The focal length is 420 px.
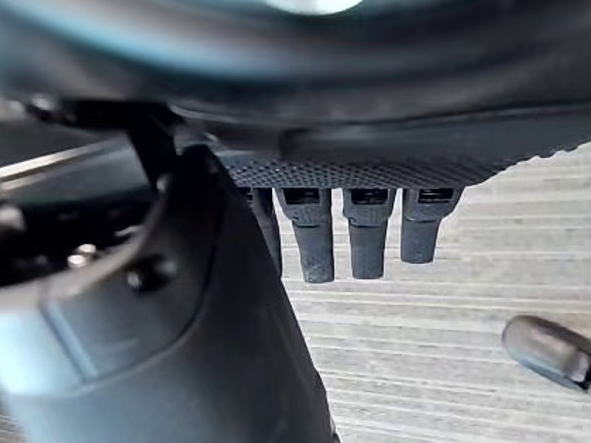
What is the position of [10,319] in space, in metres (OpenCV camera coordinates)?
(-0.030, 0.010, 0.049)

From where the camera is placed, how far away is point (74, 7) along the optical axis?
4.7cm

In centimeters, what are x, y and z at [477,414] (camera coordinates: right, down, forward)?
(26.8, 28.5, 59.9)

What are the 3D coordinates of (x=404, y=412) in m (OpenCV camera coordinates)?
(0.171, 0.300, 0.652)

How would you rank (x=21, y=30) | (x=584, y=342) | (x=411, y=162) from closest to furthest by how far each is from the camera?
(x=21, y=30) < (x=411, y=162) < (x=584, y=342)

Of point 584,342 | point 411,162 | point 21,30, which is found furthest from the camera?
point 584,342

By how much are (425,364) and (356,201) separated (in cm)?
58.5

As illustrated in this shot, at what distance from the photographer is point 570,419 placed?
541 millimetres

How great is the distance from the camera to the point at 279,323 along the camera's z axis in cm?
6.9

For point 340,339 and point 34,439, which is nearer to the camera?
point 34,439

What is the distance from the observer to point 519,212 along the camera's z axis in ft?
1.880

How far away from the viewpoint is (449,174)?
8.4cm

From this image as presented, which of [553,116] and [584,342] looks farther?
[584,342]

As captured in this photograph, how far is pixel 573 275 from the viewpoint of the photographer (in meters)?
0.544

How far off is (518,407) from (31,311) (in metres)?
0.679

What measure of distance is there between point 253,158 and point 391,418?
68.5 cm

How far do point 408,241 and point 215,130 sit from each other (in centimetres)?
12.7

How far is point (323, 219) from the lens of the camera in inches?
5.83

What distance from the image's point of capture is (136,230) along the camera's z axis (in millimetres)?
58

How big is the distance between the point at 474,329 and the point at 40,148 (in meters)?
0.646

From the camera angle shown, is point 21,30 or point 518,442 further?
point 518,442

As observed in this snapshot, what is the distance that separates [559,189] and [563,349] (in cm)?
21.9

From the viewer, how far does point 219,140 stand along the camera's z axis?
0.227 feet
